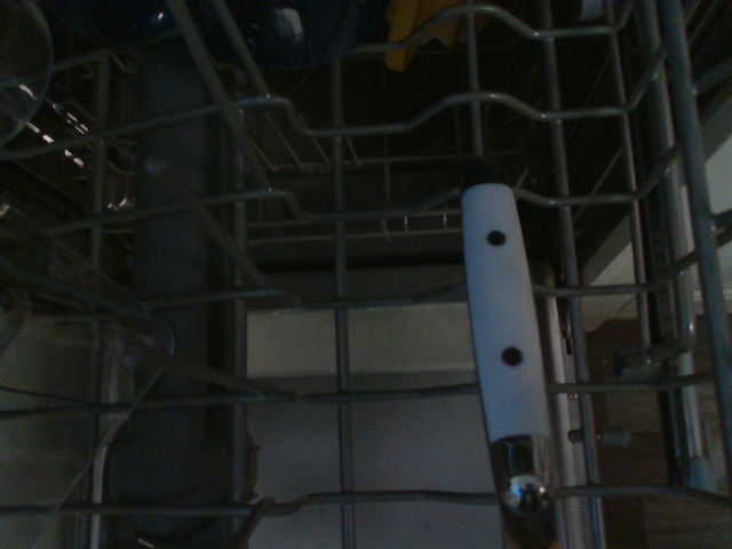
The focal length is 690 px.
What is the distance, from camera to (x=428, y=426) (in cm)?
50.6

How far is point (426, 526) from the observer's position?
472 millimetres

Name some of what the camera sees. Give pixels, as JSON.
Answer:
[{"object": "white riveted handle", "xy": [498, 297]}]

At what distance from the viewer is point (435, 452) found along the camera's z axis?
1.643ft

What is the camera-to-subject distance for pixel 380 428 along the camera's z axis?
509 millimetres

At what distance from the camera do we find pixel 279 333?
0.54 m

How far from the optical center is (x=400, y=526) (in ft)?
1.55
